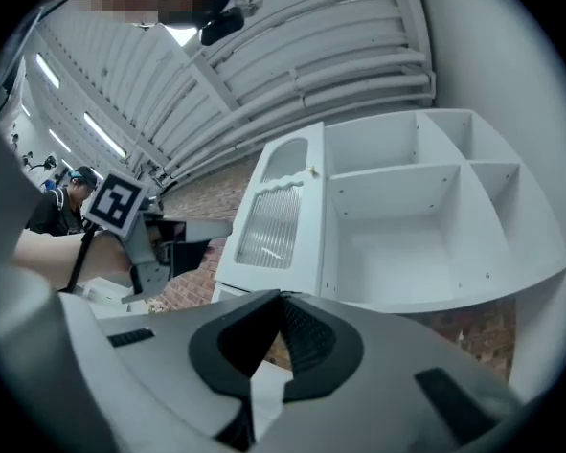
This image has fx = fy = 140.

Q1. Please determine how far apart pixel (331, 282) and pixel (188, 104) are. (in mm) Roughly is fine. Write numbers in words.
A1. two thousand three hundred sixteen millimetres

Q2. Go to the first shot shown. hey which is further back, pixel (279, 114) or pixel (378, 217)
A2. pixel (279, 114)

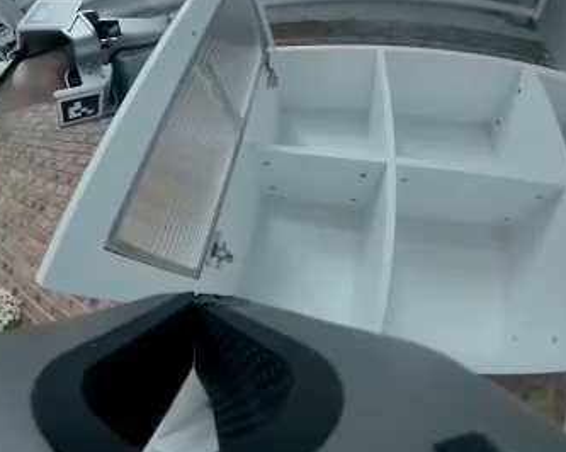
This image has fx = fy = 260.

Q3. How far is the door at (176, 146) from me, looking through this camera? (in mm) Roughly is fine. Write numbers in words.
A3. two hundred seventy-one millimetres

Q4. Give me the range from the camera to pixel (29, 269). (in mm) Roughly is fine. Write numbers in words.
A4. seven hundred eighty-six millimetres

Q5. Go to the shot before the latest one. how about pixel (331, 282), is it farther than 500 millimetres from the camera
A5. no

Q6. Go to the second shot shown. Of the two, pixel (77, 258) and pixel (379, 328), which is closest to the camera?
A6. pixel (77, 258)

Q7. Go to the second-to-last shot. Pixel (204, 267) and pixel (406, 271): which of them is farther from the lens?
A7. pixel (204, 267)

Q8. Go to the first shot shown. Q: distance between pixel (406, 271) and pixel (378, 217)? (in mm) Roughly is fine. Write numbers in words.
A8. two hundred sixteen millimetres

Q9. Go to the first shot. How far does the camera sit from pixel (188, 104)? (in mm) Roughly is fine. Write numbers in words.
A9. one thousand two hundred sixty-one millimetres

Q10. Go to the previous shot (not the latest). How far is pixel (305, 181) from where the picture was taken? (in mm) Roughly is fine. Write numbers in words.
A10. three hundred ninety-eight millimetres

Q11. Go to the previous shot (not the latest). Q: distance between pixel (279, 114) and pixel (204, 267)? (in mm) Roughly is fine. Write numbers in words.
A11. one thousand three hundred thirty-one millimetres

